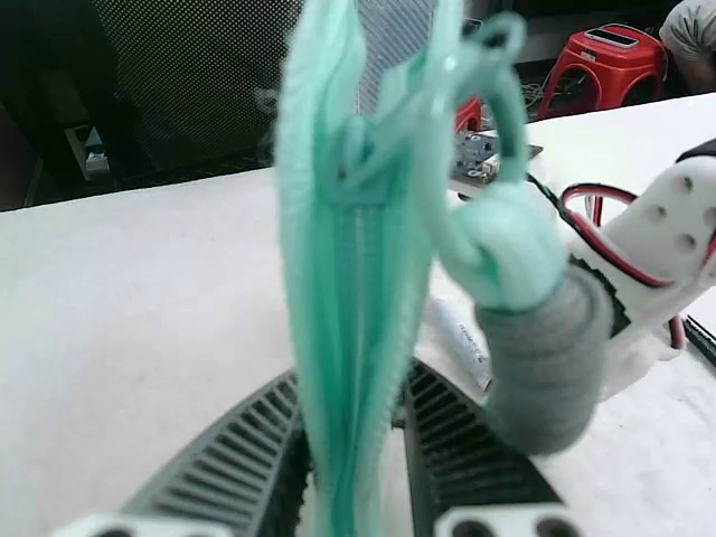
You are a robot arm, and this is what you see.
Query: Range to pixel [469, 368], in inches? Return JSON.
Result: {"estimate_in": 11.2}
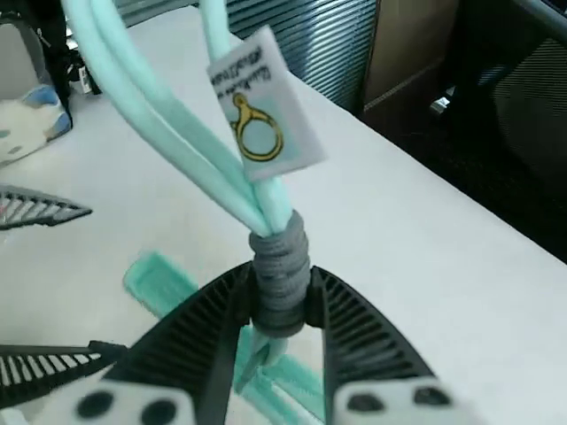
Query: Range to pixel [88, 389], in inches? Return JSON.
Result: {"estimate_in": 2.9}
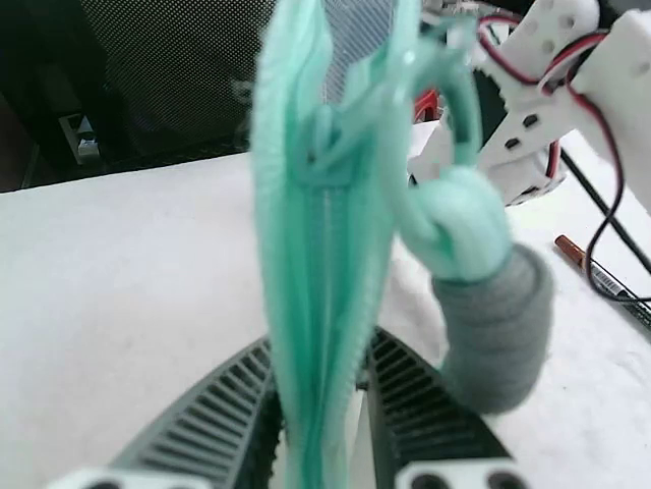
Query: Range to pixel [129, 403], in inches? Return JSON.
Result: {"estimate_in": 10.1}
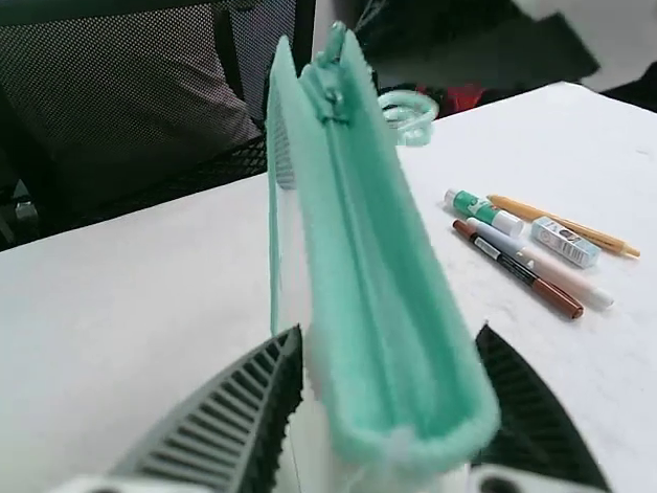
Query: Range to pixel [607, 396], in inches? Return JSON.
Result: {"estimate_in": 10.9}
